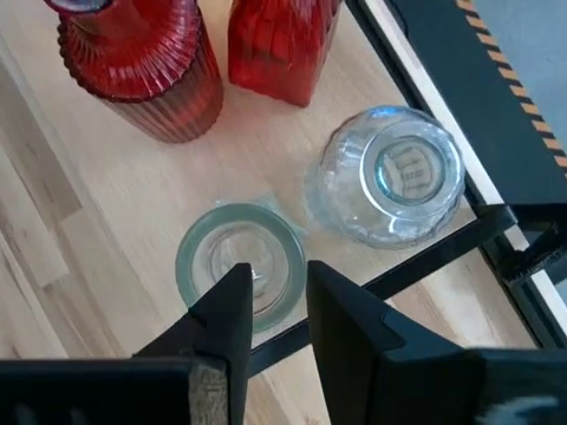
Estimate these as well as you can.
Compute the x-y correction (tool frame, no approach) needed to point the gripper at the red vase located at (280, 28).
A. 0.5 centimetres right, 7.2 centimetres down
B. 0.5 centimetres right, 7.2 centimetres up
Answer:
B.
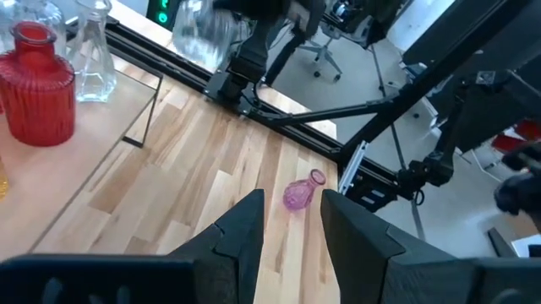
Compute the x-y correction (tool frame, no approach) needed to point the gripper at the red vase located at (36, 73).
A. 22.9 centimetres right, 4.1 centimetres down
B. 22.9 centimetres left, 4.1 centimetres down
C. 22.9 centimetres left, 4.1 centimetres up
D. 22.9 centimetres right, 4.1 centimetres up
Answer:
C.
